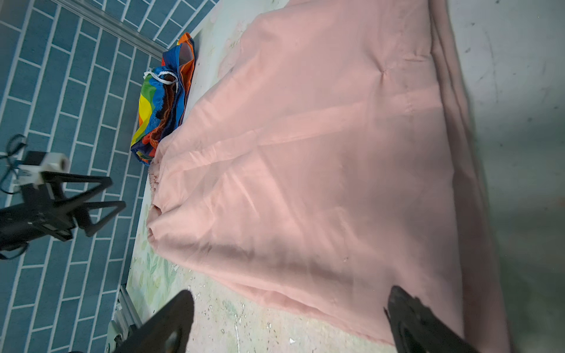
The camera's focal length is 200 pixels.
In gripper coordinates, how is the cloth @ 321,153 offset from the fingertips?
right by 33 mm, up by 29 mm and forward by 109 mm
